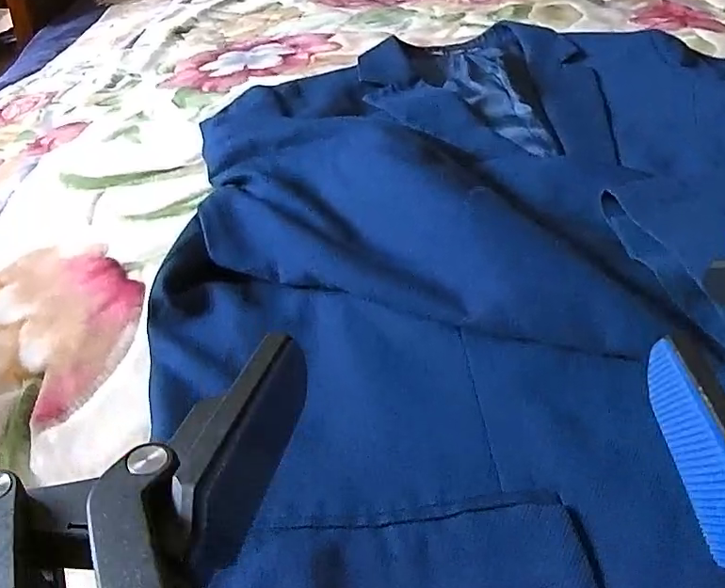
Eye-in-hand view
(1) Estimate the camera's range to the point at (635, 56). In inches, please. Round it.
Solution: 17in
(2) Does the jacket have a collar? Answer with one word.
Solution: Yes
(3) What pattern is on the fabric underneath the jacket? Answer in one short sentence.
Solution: It has a floral pattern with pink and red flowers and green leaves.
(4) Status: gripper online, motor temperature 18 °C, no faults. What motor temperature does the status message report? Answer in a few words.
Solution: 18 °C
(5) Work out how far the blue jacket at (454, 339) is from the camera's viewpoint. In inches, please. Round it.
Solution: 9in
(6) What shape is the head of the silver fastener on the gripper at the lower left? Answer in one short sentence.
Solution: The head of the silver fastener is round.
